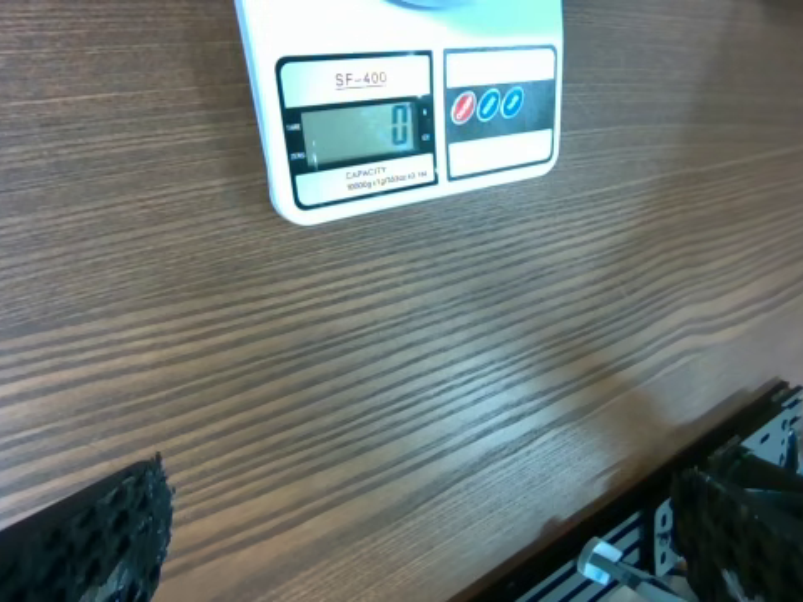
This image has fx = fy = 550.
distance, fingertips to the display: 157 millimetres
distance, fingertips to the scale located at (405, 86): 173 millimetres
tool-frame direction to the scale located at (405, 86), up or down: up
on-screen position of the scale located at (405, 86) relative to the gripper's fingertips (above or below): above
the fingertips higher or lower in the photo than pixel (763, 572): higher
